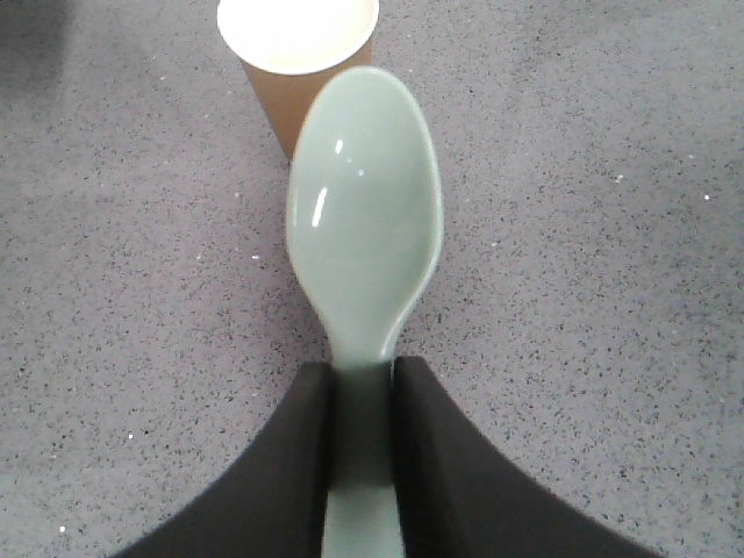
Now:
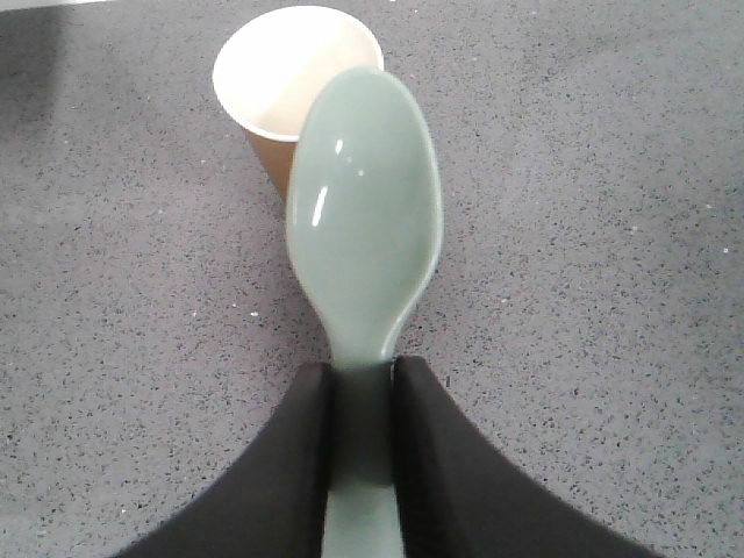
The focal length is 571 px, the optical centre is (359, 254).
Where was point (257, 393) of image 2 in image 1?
[258, 328]
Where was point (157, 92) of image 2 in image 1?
[162, 52]
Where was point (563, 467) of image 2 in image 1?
[547, 394]
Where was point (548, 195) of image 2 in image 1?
[537, 147]
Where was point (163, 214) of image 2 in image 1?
[168, 165]
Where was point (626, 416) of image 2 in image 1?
[607, 348]
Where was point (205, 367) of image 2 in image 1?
[208, 305]
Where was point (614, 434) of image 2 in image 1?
[596, 363]
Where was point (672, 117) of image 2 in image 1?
[658, 74]
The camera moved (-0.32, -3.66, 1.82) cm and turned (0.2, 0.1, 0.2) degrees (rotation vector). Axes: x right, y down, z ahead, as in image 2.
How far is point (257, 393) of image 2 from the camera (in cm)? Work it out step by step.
In image 1: (258, 328)
Lens distortion: small
Without the rotation = (258, 328) rotated by (-0.2, -0.1, -0.2) degrees = (257, 330)
Parallax in y = 330 − 393 = -63 px
Pixels from centre = 330 − 254 = 76 px
Depth = (focal length × move down − pixels from centre × move ahead) ÷ parallax = (571 × (-3.66) − 76 × 1.82) ÷ (-63) = (-2089.86 − 138.32) ÷ (-63) = -2228.18 ÷ (-63) = 35.4 cm
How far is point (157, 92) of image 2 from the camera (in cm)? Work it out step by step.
In image 1: (162, 52)
Lens distortion: small
Without the rotation = (162, 52) rotated by (-0.2, -0.1, -0.2) degrees = (160, 55)
Parallax in y = 55 − 92 = -37 px
Pixels from centre = 55 − 254 = -199 px
Depth = (focal length × move down − pixels from centre × move ahead) ÷ parallax = (571 × (-3.66) − (-199) × 1.82) ÷ (-37) = (-2089.86 − (-362.18)) ÷ (-37) = -1727.68 ÷ (-37) = 46.7 cm
